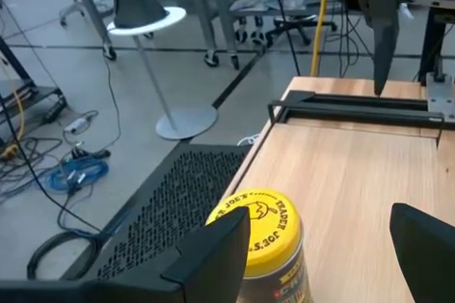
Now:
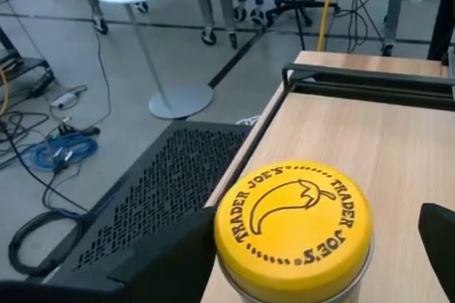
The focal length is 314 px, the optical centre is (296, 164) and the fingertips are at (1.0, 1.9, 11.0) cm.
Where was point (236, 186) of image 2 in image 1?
[218, 206]
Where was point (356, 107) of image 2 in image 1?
[329, 135]
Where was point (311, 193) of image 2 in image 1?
[263, 209]
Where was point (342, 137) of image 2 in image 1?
[317, 161]
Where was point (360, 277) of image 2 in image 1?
[292, 259]
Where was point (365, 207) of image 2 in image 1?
[295, 218]
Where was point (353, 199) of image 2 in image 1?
[287, 212]
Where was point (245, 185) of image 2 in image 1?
[223, 205]
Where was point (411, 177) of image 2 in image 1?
[370, 192]
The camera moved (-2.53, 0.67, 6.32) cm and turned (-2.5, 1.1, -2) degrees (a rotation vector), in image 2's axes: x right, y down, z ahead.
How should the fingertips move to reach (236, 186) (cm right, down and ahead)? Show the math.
In image 1: (218, 206)
Lens distortion: small
Corrected for the turn = (218, 206) rotated by (2.5, -1.1, 2) degrees = (211, 189)
Disparity in x = 211 - 236 = -25 px
Pixels from centre = 211 - 296 = -85 px
Depth = (focal length * move right - pixels from centre * move ahead) / disparity = (314 * (-2.53) - (-85) * 6.32) / (-25) = (-794.42 - (-537.2)) / (-25) = -257.22 / (-25) = 10.3 cm
Right of the camera = (x - centre x) * depth / focal length = (236 - 296) * 10.3 / 314 = -2.0 cm
Down from the camera = (y - centre y) * depth / focal length = (186 - 164) * 10.3 / 314 = 0.7 cm
From the fingertips = (right, down, depth) - fingertips = (-2.0, 0.7, 10.3) - (1.0, 1.9, 11.0) = (-3.0, -1.2, -0.7) cm
Between the fingers? maybe
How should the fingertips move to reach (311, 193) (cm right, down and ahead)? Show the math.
In image 1: (263, 209)
Lens distortion: small
Corrected for the turn = (263, 209) rotated by (2.5, -1.1, 2) degrees = (256, 194)
Disparity in x = 256 - 311 = -55 px
Pixels from centre = 256 - 296 = -40 px
Depth = (focal length * move right - pixels from centre * move ahead) / disparity = (314 * (-2.53) - (-40) * 6.32) / (-55) = (-794.42 - (-252.8)) / (-55) = -541.62 / (-55) = 9.8 cm
Right of the camera = (x - centre x) * depth / focal length = (311 - 296) * 9.8 / 314 = 0.5 cm
Down from the camera = (y - centre y) * depth / focal length = (193 - 164) * 9.8 / 314 = 0.9 cm
From the fingertips = (right, down, depth) - fingertips = (0.5, 0.9, 9.8) - (1.0, 1.9, 11.0) = (-0.5, -1.0, -1.2) cm
Between the fingers? maybe
